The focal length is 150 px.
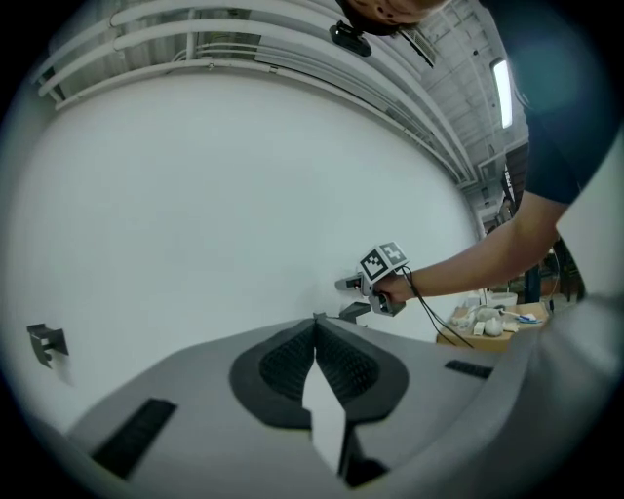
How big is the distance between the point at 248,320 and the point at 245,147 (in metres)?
0.589

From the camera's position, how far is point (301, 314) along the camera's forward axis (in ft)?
1.406

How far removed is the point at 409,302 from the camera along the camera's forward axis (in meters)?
0.660

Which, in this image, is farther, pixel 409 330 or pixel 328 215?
pixel 409 330

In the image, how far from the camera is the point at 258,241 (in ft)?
1.381

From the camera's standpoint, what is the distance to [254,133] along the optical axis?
49.0cm

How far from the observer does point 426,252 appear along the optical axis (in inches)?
33.24

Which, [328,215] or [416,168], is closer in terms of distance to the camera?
[328,215]

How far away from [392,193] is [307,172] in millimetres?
559

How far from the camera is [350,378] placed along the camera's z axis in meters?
0.067

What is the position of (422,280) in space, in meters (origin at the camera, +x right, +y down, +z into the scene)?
(0.252, 0.072, 0.287)

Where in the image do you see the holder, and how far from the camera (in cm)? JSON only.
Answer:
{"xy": [356, 313], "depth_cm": 41.4}

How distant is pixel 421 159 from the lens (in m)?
1.316

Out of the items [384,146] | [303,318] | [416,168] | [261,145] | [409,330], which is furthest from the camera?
[416,168]

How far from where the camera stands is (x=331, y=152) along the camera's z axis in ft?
2.123

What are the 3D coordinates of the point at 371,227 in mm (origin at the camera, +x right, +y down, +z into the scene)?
(272, -97, 641)

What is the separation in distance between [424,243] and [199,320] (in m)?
1.209

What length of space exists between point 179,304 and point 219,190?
1.142 ft
